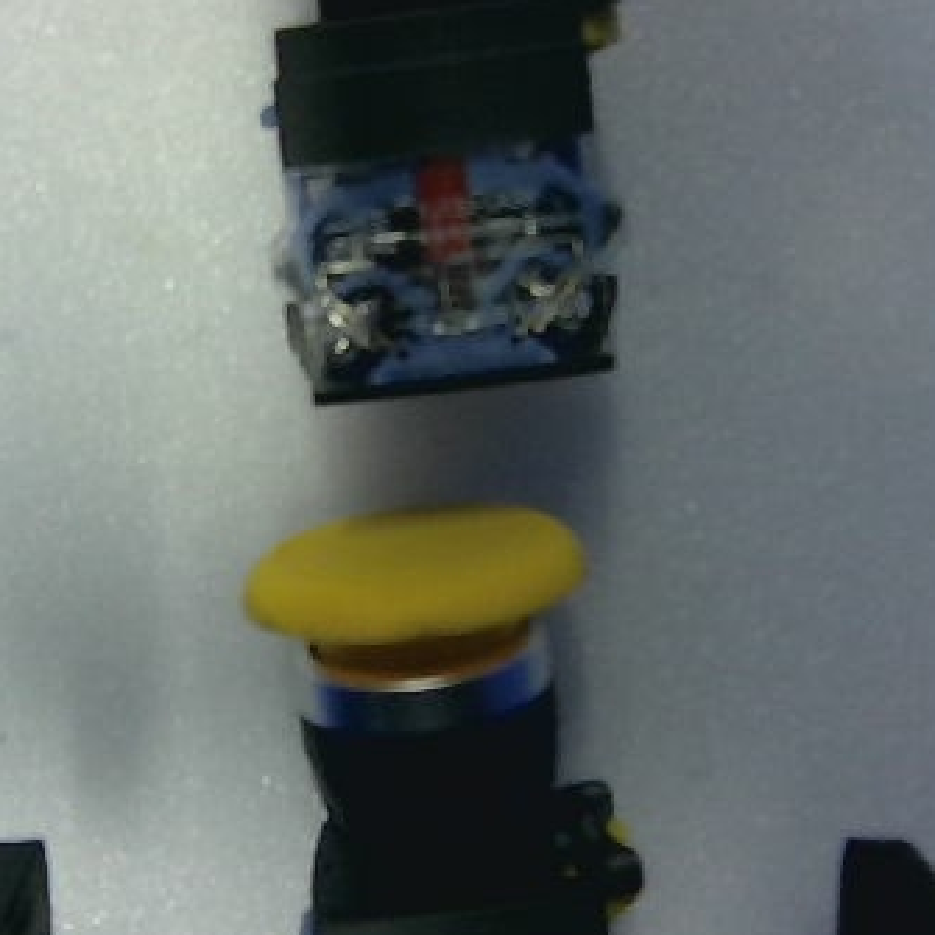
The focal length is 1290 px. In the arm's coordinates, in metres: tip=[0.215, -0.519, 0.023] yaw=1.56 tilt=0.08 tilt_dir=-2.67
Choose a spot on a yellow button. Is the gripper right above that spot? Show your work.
Yellow button: pixel (420, 576)
Where the gripper would land: (456, 865)
Offset right in the image ≈ -0.004 m
Offset up in the image ≈ 0.038 m
Image right, in the arm's axes = (cos(yaw), sin(yaw)) = (cos(1.56), sin(1.56)) = (0.011, 1.000)
Image up, in the arm's axes = (-sin(yaw), cos(yaw)) = (-1.000, 0.011)
Move = offset right × image right + offset up × image up = -0.004 × (0.011, 1.000) + 0.038 × (-1.000, 0.011) = (-0.038, -0.004) m
Target = tip + move = (0.215, -0.519) + (-0.038, -0.004) = (0.177, -0.523) m
Length of the move = √((-0.038)² + (-0.004)²) = 0.038 m
Lined up (within 0.02 m)? 0.038 ≥ 0.02, so no
